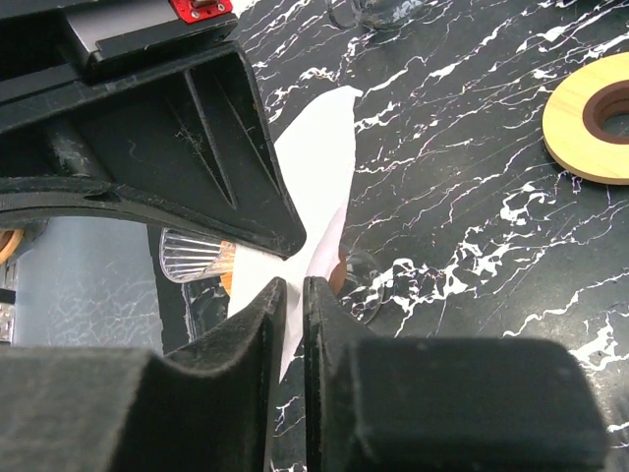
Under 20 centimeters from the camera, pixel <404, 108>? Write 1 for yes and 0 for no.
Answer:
0
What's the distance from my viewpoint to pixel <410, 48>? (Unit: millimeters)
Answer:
473 millimeters
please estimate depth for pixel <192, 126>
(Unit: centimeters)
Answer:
12.7 centimeters
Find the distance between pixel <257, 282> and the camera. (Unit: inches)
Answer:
6.5 inches
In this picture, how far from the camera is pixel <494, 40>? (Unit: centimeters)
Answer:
42.1 centimeters
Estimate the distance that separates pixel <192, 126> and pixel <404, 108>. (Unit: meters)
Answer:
0.372 meters
